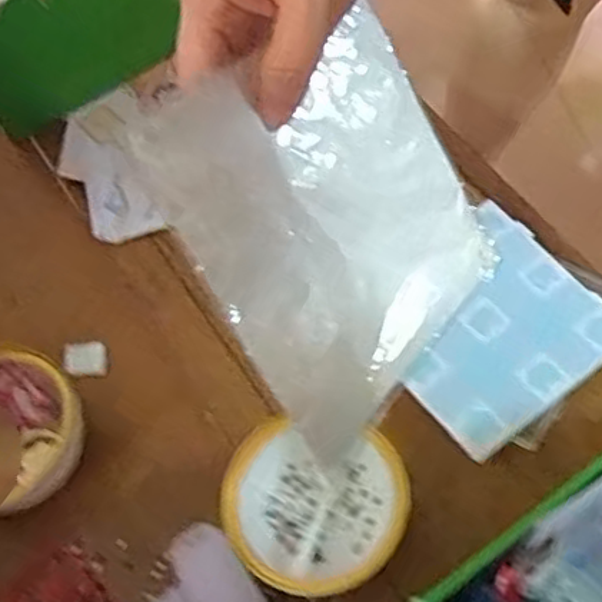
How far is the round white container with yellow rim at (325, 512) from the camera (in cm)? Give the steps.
Opposite edges: (219, 507), (411, 507)
Physical span ≈ 11.3 cm
Apparent span = 411 − 219 = 192 px
Focal length ≈ 810 px
Depth = focal length × physical span ÷ apparent span = 810 × 11.3 ÷ 192 = 47.7 cm
